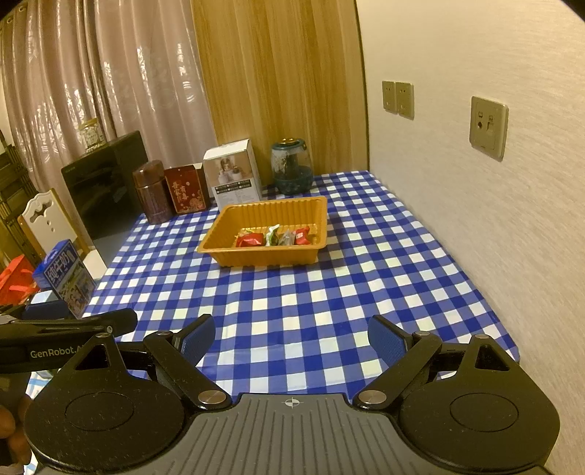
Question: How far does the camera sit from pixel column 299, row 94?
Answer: 0.767 m

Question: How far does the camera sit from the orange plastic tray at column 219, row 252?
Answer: 0.551 m

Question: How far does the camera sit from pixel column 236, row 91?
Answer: 0.736 m

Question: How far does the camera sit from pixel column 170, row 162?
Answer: 1.647 m

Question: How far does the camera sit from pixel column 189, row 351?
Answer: 0.097 m

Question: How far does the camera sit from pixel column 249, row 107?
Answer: 0.775 m

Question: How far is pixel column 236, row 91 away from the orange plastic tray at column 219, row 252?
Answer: 0.539 m

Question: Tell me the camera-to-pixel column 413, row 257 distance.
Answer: 0.541 m

